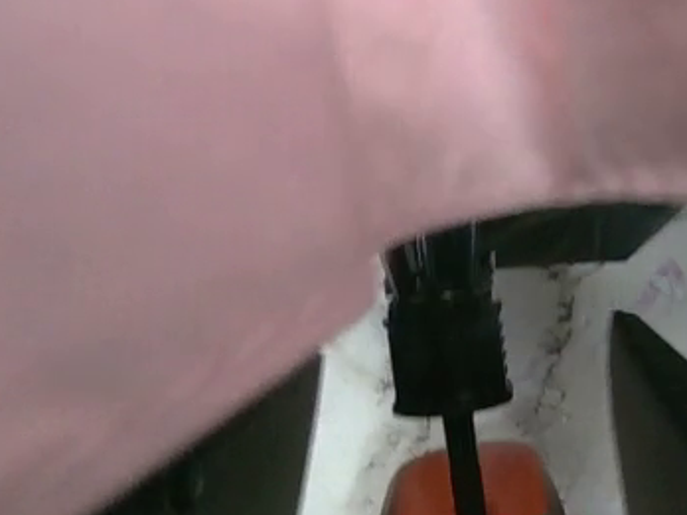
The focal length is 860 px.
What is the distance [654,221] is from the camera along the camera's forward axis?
0.165 m

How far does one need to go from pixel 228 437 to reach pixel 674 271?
102 millimetres

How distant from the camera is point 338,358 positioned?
19.1cm

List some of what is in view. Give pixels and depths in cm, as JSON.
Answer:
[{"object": "thin black shaft", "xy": [464, 466], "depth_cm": 12.8}]

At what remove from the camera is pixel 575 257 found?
0.545 feet

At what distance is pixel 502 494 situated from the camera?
127 millimetres

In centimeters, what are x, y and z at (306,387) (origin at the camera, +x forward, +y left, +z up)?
(14.0, 0.5, -2.1)

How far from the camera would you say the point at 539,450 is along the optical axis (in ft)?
0.585

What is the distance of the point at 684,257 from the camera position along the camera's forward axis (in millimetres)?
164

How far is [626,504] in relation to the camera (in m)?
0.124

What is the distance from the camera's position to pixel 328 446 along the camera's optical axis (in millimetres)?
194

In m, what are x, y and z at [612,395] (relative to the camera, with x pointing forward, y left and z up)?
(0.138, -0.045, -0.023)
